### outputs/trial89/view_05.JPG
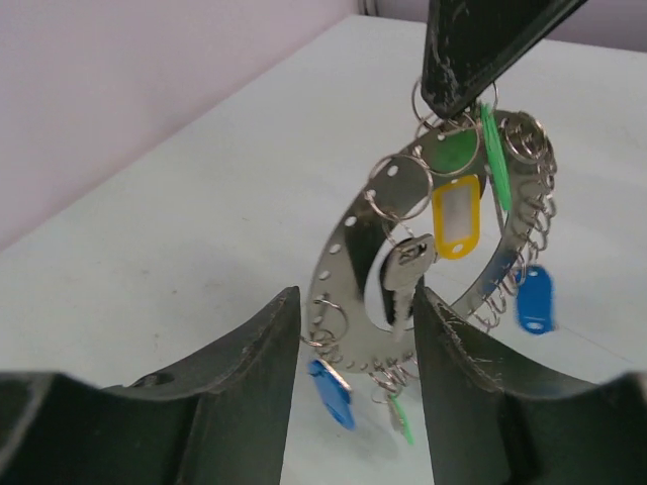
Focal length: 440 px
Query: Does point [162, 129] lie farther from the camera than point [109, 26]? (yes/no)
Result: Yes
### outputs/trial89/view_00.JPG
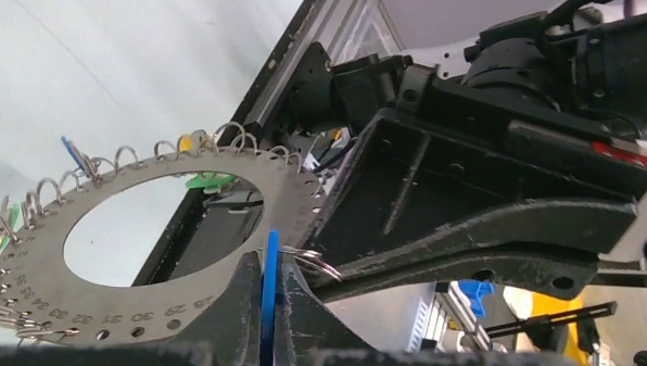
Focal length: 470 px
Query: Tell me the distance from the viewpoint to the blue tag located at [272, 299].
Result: 100 millimeters
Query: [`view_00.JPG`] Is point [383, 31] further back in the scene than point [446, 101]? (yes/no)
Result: Yes
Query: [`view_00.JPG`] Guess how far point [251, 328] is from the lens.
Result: 83 millimeters
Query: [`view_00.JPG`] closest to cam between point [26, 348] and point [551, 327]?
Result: Point [26, 348]
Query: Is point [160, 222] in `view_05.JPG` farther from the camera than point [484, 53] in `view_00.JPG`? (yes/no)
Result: Yes
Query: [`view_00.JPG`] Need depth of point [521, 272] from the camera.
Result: 193 millimeters
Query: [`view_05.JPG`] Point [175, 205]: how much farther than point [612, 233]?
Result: 174 millimeters
